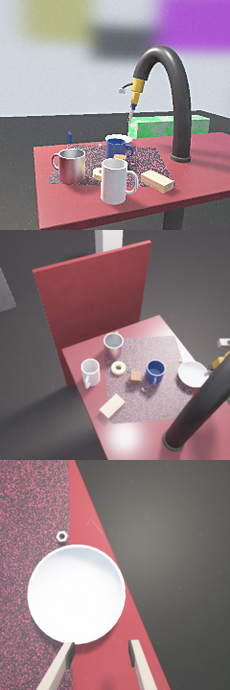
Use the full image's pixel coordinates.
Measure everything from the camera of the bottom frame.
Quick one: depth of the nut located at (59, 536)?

Roughly 26.5cm.

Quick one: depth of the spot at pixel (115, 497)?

Roughly 111.8cm.

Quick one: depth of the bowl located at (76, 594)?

Roughly 25.2cm.

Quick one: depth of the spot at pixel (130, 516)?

Roughly 109.7cm.

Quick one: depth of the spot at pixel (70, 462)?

Roughly 28.6cm.

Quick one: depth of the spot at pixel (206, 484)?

Roughly 110.8cm.

